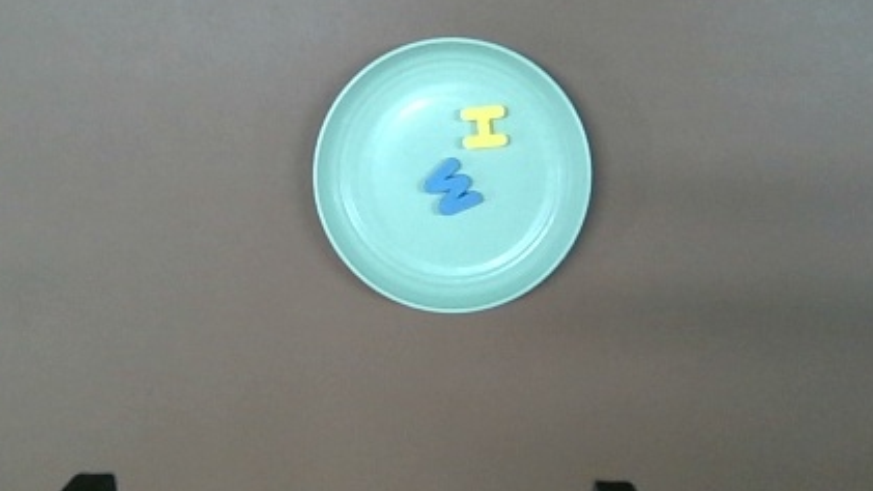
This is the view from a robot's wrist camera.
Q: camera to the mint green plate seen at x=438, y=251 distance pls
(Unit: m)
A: 0.605 meters
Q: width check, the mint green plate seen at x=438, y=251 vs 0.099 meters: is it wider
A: yep
